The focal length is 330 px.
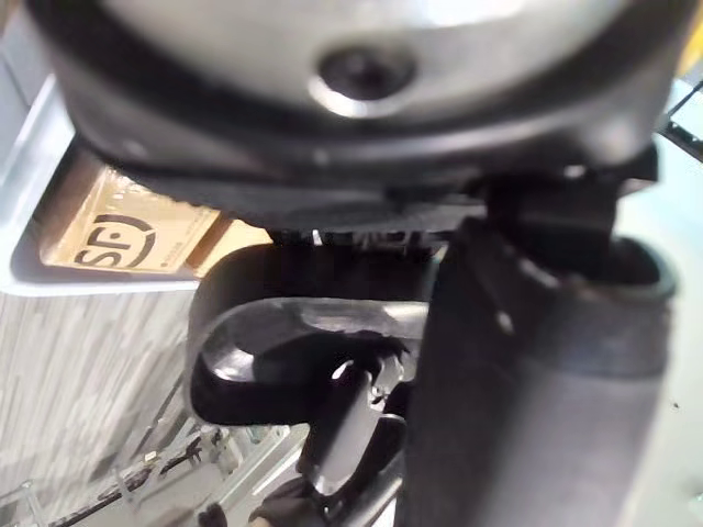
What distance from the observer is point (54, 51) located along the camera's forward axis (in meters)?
0.042

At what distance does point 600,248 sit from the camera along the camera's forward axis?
0.152ft

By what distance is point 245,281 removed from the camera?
117 mm

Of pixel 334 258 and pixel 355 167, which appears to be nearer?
pixel 355 167

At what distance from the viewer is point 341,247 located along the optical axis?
0.124 meters

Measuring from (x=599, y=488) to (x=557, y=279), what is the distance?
1.53 inches

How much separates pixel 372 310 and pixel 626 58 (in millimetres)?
92

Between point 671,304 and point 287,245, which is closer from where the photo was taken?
point 671,304

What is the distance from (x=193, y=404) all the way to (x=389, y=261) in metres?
0.139

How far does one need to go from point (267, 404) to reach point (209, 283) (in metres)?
0.110

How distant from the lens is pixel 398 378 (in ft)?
0.674

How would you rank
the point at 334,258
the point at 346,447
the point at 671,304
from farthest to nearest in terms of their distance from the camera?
the point at 346,447, the point at 334,258, the point at 671,304

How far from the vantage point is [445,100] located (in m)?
0.041

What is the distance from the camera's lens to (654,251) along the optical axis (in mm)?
48

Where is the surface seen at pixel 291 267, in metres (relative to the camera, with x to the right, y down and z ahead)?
(-0.027, -0.005, 0.119)

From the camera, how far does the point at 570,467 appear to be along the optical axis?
5.3cm

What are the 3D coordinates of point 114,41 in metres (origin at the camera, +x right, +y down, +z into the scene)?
(-0.031, -0.030, 0.040)

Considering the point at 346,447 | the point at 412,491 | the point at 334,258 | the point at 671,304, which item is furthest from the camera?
the point at 346,447

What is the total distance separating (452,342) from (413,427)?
0.079 feet

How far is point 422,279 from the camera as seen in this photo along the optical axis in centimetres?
12.1

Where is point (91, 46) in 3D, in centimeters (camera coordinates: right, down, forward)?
(-3.5, -3.0, 4.1)
